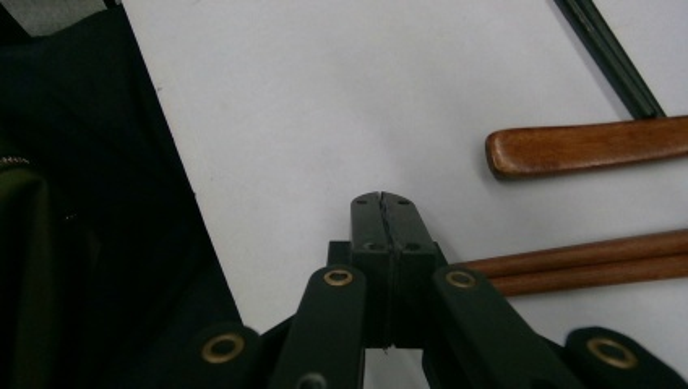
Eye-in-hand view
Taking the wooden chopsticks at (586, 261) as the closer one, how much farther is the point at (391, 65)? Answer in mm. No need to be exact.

32mm

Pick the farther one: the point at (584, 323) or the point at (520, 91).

The point at (520, 91)

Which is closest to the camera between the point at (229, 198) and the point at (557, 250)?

The point at (557, 250)

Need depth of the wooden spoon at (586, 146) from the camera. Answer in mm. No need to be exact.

106mm

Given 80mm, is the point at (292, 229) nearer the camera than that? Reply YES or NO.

NO

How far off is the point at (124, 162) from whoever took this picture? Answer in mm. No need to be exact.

236mm

